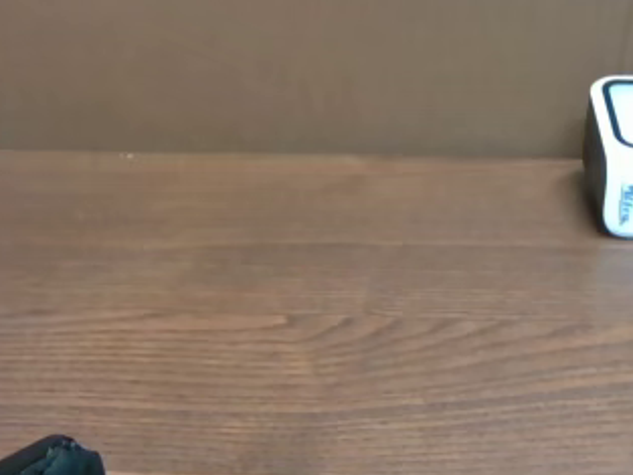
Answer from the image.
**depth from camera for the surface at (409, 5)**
57.6 cm

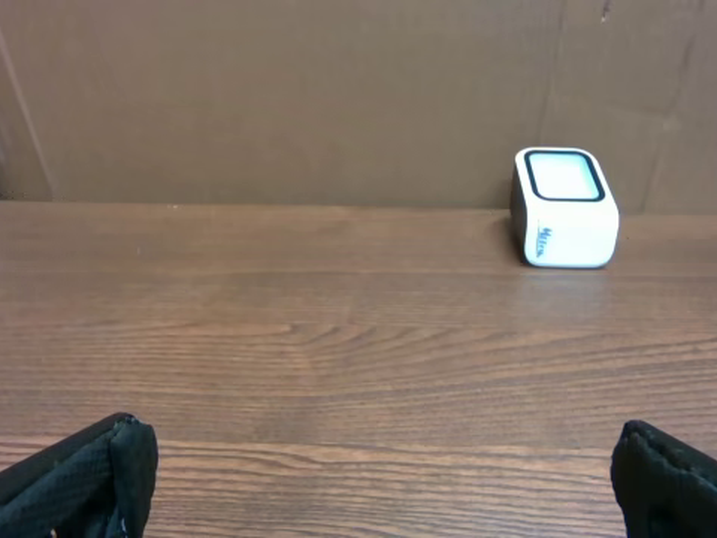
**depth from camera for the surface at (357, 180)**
63.7 cm

